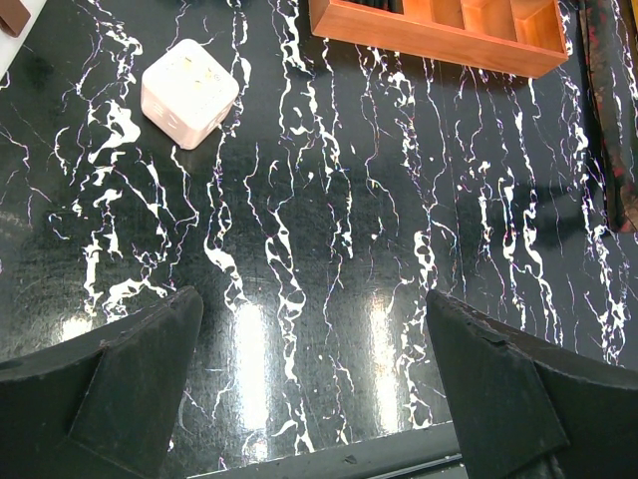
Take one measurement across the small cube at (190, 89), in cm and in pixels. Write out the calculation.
Actual size ≈ 7.6 cm
Endpoints: (156, 125), (217, 61)
Apparent size = √((217 - 156)² + (125 - 61)²) = 88 px
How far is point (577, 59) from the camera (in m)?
0.598
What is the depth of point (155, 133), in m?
0.339
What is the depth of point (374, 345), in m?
0.386
